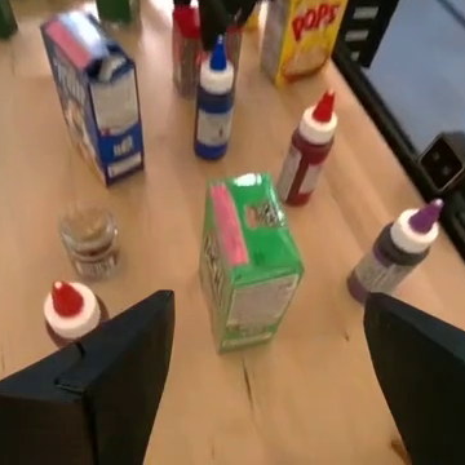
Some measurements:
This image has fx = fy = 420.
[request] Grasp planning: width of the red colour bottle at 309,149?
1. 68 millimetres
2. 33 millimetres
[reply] 2
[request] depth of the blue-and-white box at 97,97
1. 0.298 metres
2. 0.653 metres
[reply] 1
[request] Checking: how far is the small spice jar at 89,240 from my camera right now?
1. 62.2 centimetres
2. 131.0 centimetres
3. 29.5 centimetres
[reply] 3
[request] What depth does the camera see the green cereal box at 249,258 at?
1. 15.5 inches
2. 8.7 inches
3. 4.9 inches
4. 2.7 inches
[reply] 2
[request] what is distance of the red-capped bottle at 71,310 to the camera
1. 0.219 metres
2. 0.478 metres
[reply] 1
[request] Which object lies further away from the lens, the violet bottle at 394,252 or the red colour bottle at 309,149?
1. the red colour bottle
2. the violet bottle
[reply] 1
